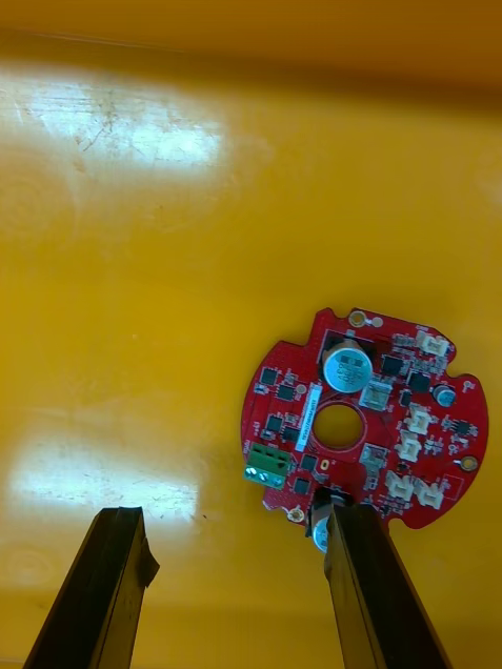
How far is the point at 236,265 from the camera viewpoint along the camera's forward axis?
14.9cm

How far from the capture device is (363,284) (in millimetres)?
153

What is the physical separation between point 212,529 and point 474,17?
0.211 meters

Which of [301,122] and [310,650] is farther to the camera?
[310,650]

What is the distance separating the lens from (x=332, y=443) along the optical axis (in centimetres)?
16.4

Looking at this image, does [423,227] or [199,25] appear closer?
[199,25]

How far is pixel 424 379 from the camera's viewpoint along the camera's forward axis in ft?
0.485

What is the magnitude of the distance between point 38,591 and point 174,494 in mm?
81

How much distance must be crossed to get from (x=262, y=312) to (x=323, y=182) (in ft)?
0.166

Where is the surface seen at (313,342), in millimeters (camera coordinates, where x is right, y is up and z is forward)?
(23, -3, 154)

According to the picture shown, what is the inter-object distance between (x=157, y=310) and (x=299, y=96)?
8.9cm

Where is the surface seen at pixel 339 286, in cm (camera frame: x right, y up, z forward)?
(3.2, 1.8, 15.2)

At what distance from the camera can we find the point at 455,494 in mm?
159

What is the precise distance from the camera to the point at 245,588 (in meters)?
0.187

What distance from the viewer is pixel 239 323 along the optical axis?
0.155 m

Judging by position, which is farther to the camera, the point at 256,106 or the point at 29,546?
the point at 29,546

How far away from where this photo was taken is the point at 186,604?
18.8cm
